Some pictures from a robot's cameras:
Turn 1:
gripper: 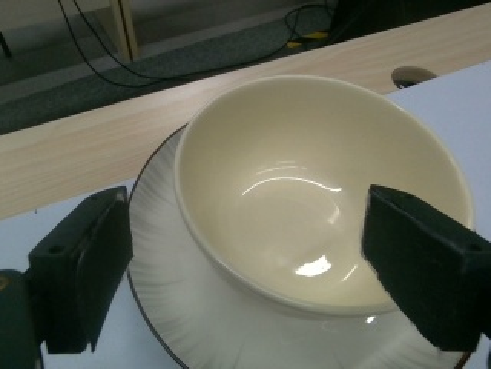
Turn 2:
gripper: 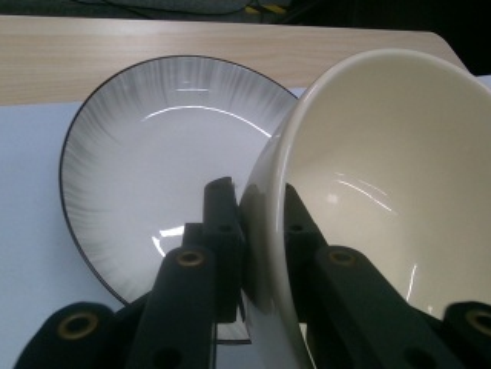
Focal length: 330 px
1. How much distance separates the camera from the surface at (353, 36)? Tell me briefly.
Roughly 41.8 cm.
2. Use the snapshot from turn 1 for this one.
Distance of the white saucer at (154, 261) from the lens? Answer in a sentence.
I'd say 17.0 cm.
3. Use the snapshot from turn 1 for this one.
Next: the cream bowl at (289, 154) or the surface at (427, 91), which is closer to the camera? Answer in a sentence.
The cream bowl at (289, 154) is closest.
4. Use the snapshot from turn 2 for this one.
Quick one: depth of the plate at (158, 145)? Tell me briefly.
21.3 cm or so.
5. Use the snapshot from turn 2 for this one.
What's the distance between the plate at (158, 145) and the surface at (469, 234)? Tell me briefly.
Around 16.8 cm.
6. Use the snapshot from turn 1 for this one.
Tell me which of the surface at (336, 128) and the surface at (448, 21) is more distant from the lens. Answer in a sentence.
The surface at (448, 21) sits farther back.
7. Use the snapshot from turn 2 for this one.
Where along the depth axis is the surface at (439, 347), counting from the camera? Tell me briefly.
4.9 cm from the camera.
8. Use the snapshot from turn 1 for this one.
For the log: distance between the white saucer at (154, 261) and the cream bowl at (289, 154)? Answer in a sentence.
They're about 10.1 cm apart.
